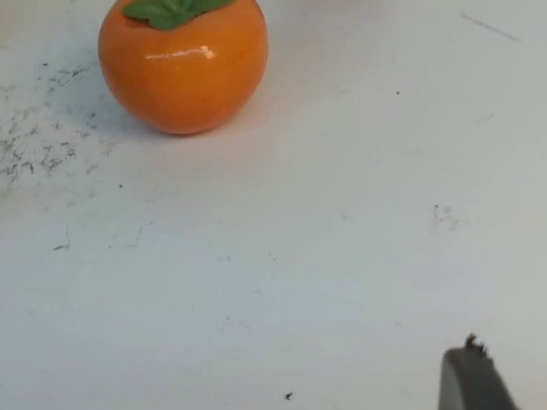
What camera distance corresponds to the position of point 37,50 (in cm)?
45.2

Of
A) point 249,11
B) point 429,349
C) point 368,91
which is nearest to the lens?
point 429,349

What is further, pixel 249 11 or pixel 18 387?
pixel 249 11

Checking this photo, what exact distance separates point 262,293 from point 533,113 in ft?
0.523

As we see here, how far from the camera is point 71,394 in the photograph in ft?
0.869

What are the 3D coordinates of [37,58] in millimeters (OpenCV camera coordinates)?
(-139, -86, 445)

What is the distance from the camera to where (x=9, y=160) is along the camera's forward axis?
1.221 feet

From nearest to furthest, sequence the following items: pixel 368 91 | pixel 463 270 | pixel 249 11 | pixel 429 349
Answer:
pixel 429 349, pixel 463 270, pixel 249 11, pixel 368 91

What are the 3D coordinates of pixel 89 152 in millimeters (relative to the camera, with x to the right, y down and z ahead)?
(-90, -26, 370)

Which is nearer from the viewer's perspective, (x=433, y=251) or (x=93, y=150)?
(x=433, y=251)

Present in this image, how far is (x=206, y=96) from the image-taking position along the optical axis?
1.123 ft

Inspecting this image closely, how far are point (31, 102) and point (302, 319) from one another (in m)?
0.215

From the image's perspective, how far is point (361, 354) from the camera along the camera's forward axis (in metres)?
0.266

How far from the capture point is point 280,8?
18.05 inches

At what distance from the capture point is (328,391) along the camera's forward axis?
0.256 meters

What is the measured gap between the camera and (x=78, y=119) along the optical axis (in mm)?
393

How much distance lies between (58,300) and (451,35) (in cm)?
25.0

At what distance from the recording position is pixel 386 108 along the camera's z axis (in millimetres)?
372

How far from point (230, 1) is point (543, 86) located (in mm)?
154

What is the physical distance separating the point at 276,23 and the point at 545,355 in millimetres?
259

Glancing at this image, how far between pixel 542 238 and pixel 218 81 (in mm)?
151

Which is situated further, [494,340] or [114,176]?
[114,176]

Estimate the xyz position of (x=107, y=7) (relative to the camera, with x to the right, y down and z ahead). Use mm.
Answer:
(-105, -126, 485)
